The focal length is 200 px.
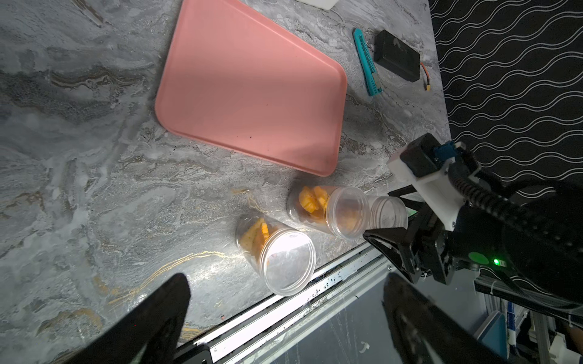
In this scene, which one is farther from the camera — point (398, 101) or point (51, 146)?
point (398, 101)

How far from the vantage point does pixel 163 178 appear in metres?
0.27

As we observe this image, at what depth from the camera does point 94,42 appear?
0.24m

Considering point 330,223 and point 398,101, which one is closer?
point 330,223

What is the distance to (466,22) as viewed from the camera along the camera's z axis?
0.59m

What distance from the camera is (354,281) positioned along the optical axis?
40.8 centimetres

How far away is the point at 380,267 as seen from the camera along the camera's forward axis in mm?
445

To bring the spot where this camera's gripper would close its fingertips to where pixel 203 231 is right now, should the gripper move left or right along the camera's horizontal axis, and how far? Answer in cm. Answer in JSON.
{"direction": "left", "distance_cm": 11.6}

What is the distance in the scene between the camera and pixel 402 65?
19.23 inches

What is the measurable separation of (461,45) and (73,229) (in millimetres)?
951

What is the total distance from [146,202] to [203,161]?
0.273 ft

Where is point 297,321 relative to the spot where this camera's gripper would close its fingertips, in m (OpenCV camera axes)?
(0.018, 0.185, 0.249)

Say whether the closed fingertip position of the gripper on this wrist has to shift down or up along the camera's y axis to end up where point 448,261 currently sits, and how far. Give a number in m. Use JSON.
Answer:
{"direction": "down", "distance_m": 0.041}

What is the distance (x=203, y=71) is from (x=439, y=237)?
35.8 cm

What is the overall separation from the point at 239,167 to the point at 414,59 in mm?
511

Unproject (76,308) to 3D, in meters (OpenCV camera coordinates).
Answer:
(-0.228, 0.139, 0.221)

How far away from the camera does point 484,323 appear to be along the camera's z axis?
2.012 ft

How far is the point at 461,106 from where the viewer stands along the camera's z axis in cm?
63.8

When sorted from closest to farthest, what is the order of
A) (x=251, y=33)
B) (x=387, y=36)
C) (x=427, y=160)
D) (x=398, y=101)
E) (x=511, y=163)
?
(x=427, y=160)
(x=251, y=33)
(x=387, y=36)
(x=398, y=101)
(x=511, y=163)

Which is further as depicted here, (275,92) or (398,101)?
(398,101)

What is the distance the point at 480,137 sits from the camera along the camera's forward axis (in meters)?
0.61

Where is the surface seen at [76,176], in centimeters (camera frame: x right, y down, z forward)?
(-23.5, 0.5, 22.7)

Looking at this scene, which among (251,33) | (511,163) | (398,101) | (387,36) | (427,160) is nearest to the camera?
(427,160)

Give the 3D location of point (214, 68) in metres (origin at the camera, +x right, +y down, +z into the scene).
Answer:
(-0.107, -0.144, 0.300)

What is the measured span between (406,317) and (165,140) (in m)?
0.29

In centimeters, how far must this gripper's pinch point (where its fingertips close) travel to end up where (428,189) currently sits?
19.6

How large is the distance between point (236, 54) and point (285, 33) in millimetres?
101
